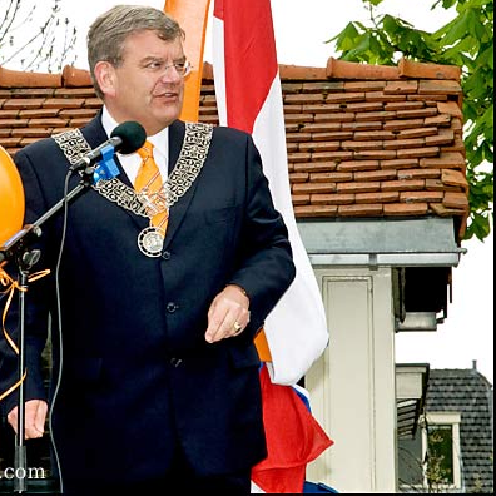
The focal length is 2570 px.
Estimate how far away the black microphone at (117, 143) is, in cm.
705.6
